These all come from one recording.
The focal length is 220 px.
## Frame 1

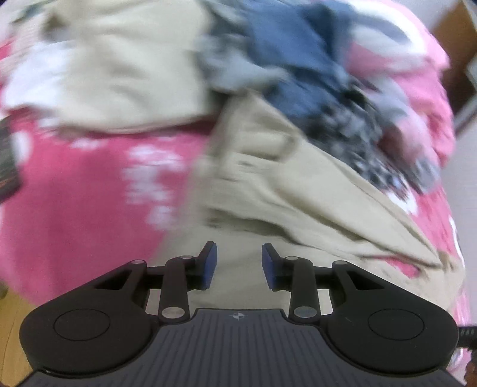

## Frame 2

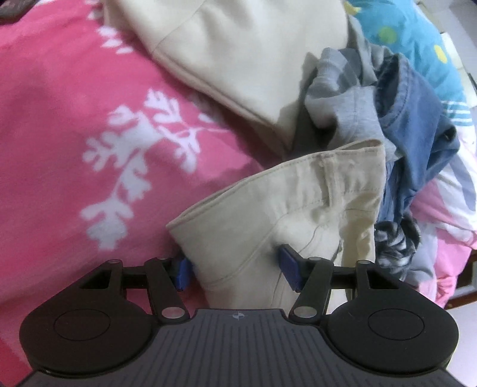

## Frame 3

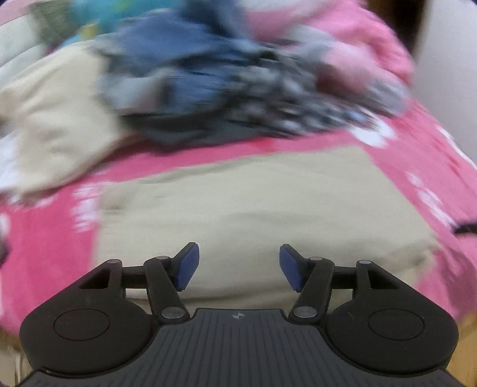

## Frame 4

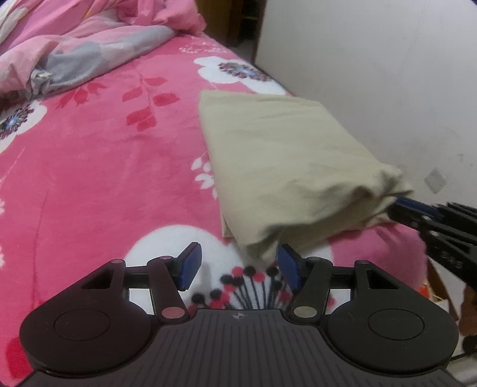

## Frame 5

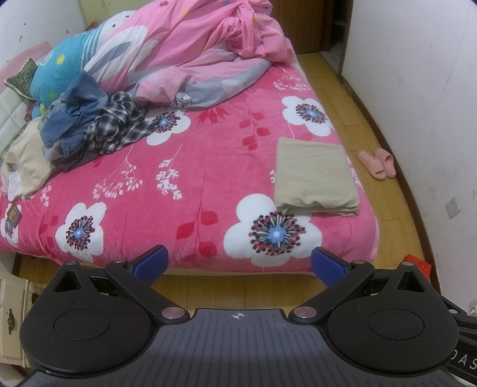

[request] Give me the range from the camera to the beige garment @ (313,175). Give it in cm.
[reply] 56.4 cm
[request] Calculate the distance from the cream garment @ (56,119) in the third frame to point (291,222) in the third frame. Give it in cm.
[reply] 41.0 cm
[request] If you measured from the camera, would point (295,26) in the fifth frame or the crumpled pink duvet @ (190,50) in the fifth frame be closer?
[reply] the crumpled pink duvet @ (190,50) in the fifth frame
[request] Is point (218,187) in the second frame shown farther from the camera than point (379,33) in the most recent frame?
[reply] no
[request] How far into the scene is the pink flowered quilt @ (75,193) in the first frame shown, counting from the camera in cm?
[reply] 20.7 cm
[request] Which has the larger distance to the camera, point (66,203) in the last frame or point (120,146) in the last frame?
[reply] point (120,146) in the last frame
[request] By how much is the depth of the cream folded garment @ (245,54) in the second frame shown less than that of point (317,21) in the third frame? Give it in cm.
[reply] 33.0 cm
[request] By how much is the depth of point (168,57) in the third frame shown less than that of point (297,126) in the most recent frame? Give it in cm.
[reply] 45.0 cm
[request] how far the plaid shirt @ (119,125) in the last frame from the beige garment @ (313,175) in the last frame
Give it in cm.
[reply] 71.9 cm
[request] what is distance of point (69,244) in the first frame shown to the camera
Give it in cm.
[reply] 18.0 cm
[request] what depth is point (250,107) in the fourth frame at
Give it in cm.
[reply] 27.1 cm
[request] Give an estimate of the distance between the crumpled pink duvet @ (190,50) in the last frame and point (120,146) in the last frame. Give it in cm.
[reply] 52.2 cm
